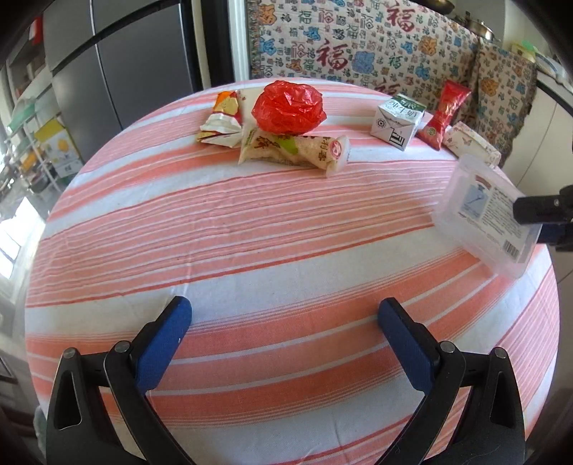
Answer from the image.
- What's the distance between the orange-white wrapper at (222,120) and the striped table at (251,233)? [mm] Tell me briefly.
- My estimate is 157 mm.
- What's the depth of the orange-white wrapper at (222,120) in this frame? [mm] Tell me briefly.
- About 217 mm.
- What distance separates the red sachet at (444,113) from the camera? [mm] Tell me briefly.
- That's 202 mm.
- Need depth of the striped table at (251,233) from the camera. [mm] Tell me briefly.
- 142 mm from the camera.
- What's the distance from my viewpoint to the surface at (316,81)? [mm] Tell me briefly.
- About 368 mm.
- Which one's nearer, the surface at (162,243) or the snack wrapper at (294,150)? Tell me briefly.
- It looks like the surface at (162,243) is nearer.
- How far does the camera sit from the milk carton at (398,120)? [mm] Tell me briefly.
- Maybe 190 mm.
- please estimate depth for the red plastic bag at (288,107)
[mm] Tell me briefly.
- Somewhere near 122 mm.
